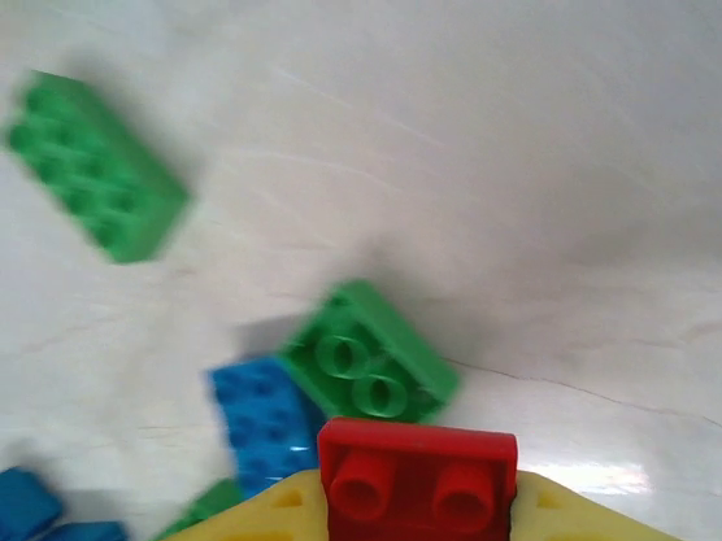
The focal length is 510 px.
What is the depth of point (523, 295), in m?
0.155
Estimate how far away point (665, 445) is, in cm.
15.2
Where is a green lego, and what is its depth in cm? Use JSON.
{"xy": [111, 184], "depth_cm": 16.9}
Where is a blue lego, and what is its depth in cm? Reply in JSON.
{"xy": [273, 422], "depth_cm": 16.9}
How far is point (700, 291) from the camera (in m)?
0.140
